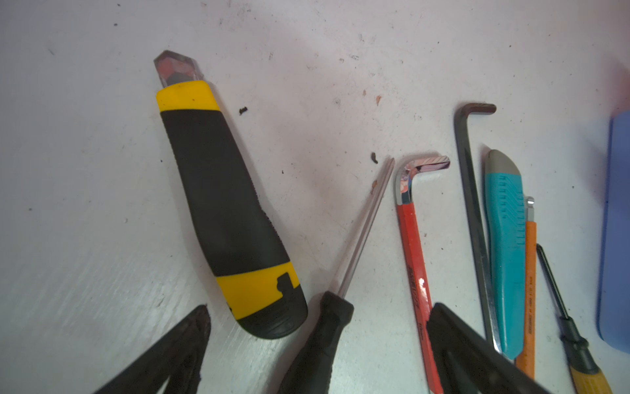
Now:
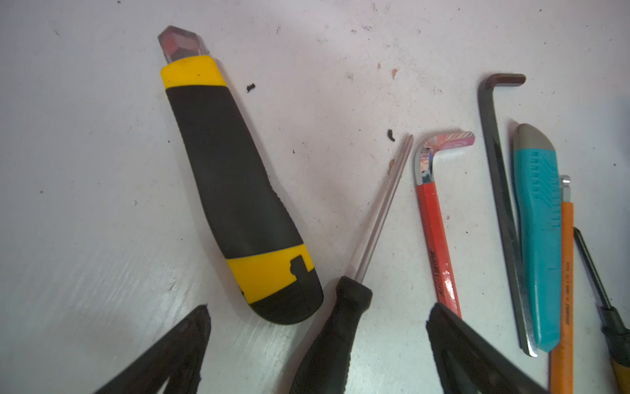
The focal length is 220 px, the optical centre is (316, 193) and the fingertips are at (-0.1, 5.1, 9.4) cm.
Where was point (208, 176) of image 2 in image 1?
[200, 197]
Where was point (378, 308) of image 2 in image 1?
[359, 321]
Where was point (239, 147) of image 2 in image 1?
[231, 169]
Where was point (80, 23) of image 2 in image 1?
[76, 44]
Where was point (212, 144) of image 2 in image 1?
[205, 166]
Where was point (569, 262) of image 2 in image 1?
[532, 276]
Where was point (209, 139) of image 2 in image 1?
[202, 162]
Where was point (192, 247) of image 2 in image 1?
[181, 264]
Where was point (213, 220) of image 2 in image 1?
[204, 239]
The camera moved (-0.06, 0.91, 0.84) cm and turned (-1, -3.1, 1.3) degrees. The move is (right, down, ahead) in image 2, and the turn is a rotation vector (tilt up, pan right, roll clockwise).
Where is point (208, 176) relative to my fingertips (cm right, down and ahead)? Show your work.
Match in image 1: (200, 197)
Lens distortion: small, but non-square pixels can throw off triangulation
Depth by eye ≈ 10.9 cm
Right of the camera = (x - centre x) · depth / focal length = (208 - 316) · 10.9 / 220 = -5.4 cm
Down from the camera = (y - centre y) · depth / focal length = (176 - 193) · 10.9 / 220 = -0.8 cm
Offset = (right, down, depth) - fingertips = (-5.4, -0.8, 10.9) - (-0.1, 5.1, 9.4) = (-5.3, -5.9, 1.5) cm
If I closed now, would that point be between the fingertips? no
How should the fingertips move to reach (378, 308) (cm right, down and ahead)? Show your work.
Match in image 1: (359, 321)
Lens distortion: small
With the camera's turn undone = (359, 321) rotated by (1, 3.1, -1.3) degrees = (374, 316)
Disparity in y = 316 - 308 = 8 px, too small to triangulate
Depth by eye ≈ 14.1 cm
Right of the camera ≈ 4.0 cm
Down from the camera ≈ 6.9 cm
Offset = (right, down, depth) - fingertips = (4.0, 6.9, 14.1) - (-0.1, 5.1, 9.4) = (4.1, 1.8, 4.7) cm
If I closed now, would that point be between the fingertips? no
